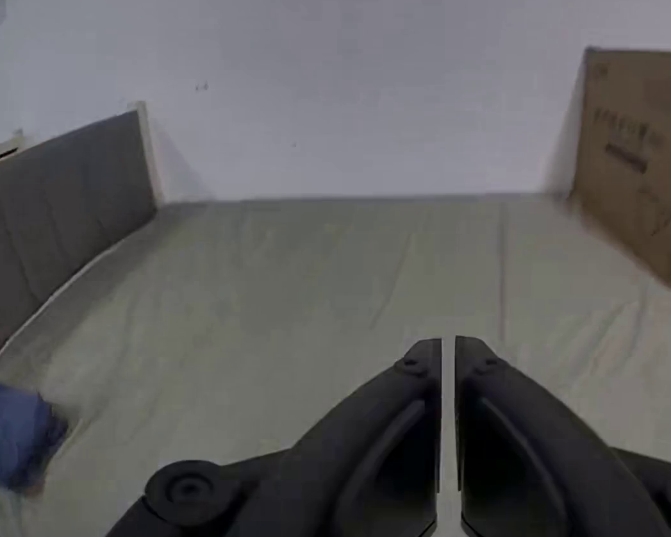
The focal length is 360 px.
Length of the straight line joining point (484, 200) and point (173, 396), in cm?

Looks like 96.9 cm.

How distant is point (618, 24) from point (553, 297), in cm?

I'd say 90.9 cm.

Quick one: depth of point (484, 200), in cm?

The depth is 104.1 cm.

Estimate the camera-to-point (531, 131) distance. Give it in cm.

Around 95.2 cm.

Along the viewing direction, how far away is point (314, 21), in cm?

The camera is 91.5 cm from point (314, 21).

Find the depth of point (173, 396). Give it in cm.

Looks like 54.7 cm.

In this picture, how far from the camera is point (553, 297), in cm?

Estimated at 61.0 cm.

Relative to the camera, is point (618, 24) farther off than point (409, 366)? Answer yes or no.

Yes.

